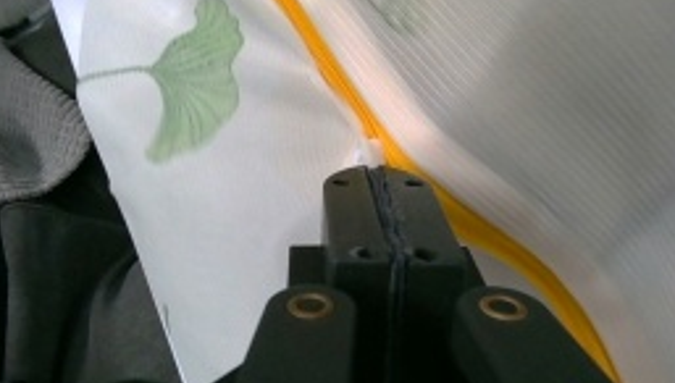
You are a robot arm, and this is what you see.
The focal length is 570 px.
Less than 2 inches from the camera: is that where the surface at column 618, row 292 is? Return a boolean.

False

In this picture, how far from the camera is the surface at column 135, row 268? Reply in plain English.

The camera sees the surface at column 135, row 268 at a depth of 14.7 inches.

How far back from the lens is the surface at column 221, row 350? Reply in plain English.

The surface at column 221, row 350 has a depth from the camera of 7.1 inches.

